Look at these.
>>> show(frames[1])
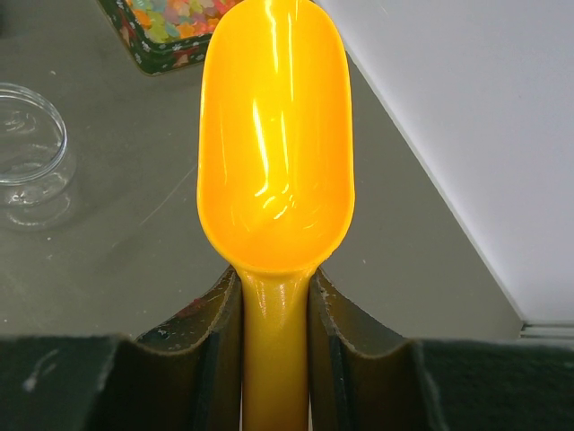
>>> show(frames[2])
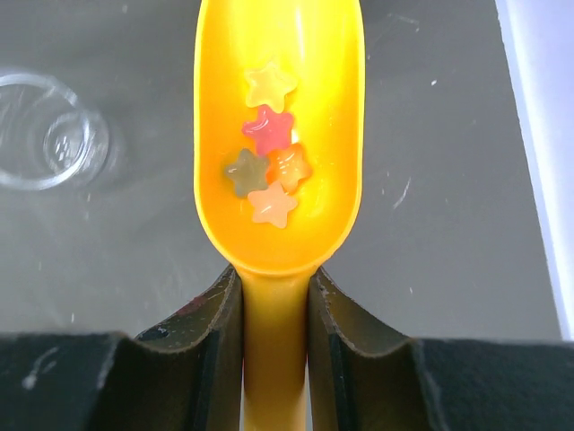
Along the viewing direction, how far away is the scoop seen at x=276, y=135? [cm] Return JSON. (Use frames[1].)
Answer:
{"estimate_cm": 14.5}
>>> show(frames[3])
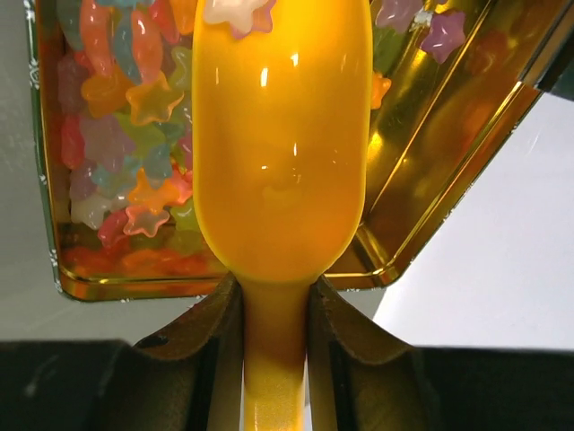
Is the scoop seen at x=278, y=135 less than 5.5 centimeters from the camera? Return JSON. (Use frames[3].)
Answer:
{"estimate": false}
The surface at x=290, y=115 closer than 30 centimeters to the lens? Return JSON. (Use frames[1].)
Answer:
{"estimate": true}
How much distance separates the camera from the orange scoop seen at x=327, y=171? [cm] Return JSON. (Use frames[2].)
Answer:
{"estimate_cm": 12.2}
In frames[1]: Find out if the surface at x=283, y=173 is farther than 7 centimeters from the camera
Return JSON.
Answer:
{"estimate": true}
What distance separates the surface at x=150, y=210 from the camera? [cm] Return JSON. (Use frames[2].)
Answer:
{"estimate_cm": 33.1}
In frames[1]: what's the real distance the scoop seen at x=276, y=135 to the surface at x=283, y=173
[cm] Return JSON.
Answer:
{"estimate_cm": 1.7}
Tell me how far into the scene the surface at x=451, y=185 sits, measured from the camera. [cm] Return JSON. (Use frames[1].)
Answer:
{"estimate_cm": 62.7}
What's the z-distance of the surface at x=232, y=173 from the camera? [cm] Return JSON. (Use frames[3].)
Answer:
{"estimate_cm": 11.0}
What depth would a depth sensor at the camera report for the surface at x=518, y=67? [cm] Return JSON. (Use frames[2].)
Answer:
{"estimate_cm": 44.6}
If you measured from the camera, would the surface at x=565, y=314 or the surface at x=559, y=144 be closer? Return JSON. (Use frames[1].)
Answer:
{"estimate": "surface at x=559, y=144"}
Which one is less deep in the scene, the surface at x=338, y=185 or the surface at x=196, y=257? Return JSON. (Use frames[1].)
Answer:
{"estimate": "surface at x=338, y=185"}
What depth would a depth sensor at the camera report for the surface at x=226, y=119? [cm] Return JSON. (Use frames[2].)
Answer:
{"estimate_cm": 11.9}
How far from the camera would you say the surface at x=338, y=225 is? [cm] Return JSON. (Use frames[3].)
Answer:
{"estimate_cm": 11.5}
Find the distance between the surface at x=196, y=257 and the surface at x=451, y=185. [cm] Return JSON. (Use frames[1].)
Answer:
{"estimate_cm": 47.4}
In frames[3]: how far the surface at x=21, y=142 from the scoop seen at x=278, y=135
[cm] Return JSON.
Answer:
{"estimate_cm": 13.9}
